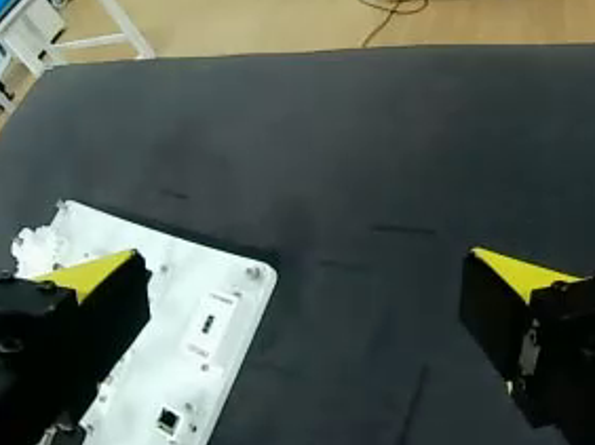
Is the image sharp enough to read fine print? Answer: No, it's soft and low-res, so tiny lettering isn't legible.
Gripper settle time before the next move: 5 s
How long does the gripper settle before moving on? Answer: It settles for 5 s.
Does the surface at 209,266 or the surface at 562,17 sit farther from the camera? Answer: The surface at 562,17
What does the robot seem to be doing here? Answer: Probably working on a panel with sockets
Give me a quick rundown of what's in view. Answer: Two black gripper fingers with yellow parts sit at the left and right edges over a dark work surface. A white panel with small fittings lies at lower left, partly behind the left finger. Beyond the surface there's a light brown floor, a thin dark cable and some white furniture legs.
How do the spot located at 193,380 and the surface at 51,188 compare, which is closer to the camera? Answer: The spot located at 193,380
